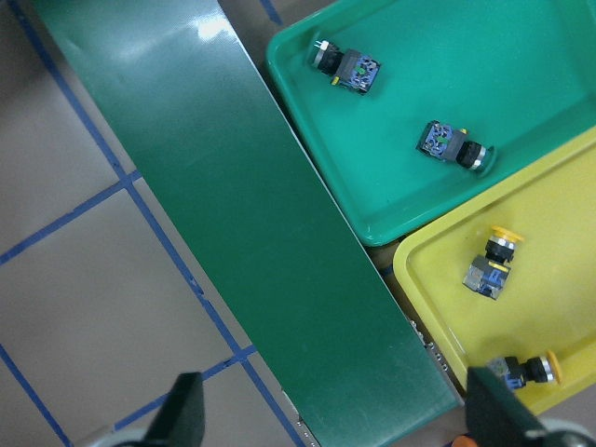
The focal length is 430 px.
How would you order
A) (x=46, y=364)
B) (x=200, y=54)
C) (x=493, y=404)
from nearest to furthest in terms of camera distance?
(x=493, y=404), (x=200, y=54), (x=46, y=364)

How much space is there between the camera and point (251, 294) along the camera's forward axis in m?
0.443

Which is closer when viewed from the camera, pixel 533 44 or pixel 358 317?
pixel 358 317

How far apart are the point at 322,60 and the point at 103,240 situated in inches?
12.72

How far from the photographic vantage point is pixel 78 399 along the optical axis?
53.6cm

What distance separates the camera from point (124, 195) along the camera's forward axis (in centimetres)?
50.2

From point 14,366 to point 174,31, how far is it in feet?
1.457

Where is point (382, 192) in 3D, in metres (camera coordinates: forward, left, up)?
(0.502, -0.095, 0.036)

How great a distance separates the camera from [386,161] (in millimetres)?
498

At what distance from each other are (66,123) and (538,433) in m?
0.530

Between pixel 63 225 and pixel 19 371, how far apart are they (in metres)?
0.194

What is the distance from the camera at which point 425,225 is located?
48.7 centimetres

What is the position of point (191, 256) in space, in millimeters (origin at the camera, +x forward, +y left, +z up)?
(512, 128, -39)

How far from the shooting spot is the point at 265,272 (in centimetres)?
44.0

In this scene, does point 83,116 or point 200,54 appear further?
point 83,116

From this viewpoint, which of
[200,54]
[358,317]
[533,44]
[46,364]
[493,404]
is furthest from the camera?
[46,364]

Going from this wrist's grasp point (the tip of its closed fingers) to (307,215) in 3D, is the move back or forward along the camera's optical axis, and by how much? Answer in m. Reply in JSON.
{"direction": "forward", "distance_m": 0.274}

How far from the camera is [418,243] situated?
48.0 cm

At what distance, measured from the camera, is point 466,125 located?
49.3cm

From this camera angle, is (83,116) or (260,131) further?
(83,116)

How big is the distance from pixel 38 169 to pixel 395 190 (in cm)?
41.3

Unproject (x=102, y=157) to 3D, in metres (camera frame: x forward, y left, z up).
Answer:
(0.497, 0.226, 0.075)

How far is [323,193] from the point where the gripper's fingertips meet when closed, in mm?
285

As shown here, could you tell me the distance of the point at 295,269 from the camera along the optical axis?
0.440m

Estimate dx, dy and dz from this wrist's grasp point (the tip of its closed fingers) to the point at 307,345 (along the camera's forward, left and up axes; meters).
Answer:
(0.290, 0.004, -0.069)

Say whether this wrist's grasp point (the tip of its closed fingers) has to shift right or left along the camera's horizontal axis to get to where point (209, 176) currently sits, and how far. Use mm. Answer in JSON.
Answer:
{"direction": "left", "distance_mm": 102}

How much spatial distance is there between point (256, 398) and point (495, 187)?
0.374 m
